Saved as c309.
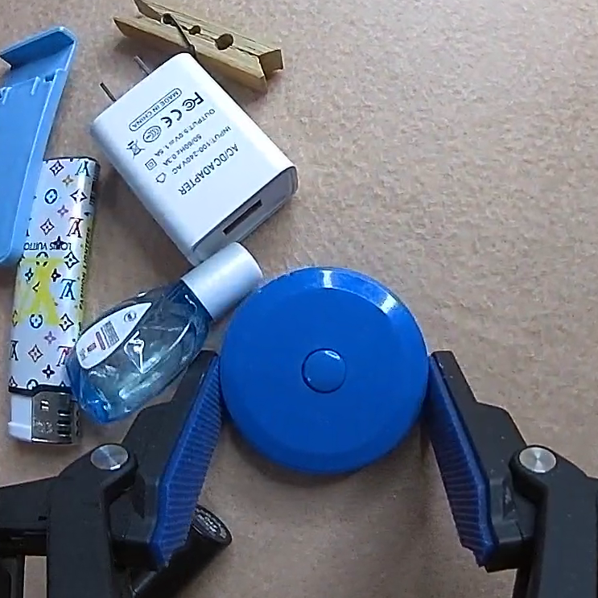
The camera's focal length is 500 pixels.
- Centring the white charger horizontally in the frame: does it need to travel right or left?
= right
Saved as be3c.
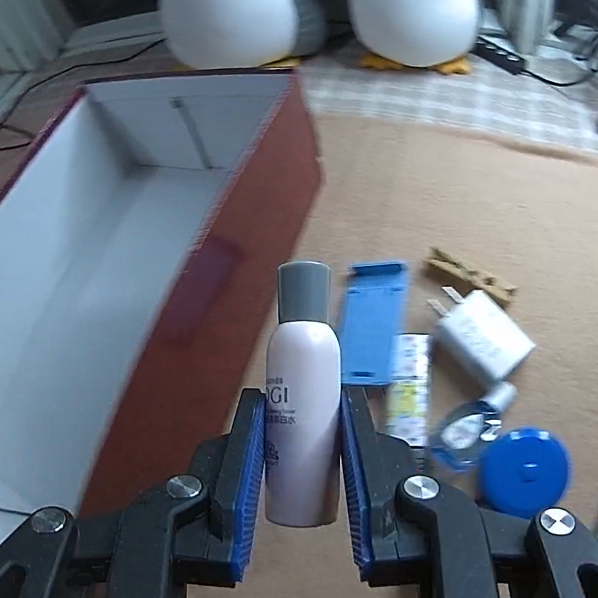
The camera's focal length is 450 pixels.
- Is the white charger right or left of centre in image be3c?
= right
